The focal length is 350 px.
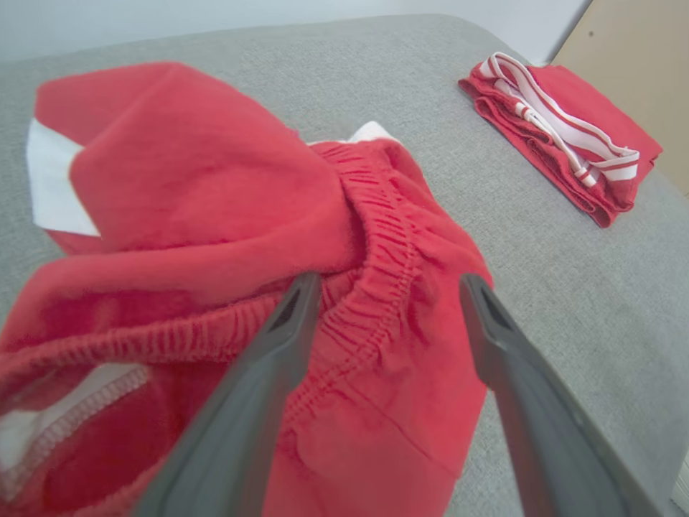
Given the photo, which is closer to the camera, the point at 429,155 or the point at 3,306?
the point at 3,306

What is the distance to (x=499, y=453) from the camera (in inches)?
5.98

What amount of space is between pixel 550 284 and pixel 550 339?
0.132ft

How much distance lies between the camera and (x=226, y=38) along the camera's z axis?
11.25 inches

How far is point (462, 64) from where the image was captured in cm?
35.1

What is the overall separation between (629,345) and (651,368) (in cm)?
2.2

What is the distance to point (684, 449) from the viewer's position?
188 millimetres

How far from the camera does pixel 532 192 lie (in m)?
0.258

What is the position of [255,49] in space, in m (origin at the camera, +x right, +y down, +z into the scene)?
(-0.069, -0.165, 0.284)

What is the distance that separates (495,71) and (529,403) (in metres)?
0.305

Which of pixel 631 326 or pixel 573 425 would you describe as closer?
pixel 573 425

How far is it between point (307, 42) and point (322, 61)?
3.6 cm

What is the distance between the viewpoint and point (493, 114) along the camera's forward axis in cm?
29.3

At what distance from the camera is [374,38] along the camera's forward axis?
0.347 meters

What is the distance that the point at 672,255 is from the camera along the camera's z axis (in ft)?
0.919

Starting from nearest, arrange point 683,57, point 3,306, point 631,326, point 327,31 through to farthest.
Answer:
point 3,306, point 631,326, point 327,31, point 683,57

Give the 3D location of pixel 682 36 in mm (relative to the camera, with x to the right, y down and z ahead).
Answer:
(804, -534, 732)

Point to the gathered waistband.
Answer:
(377,237)
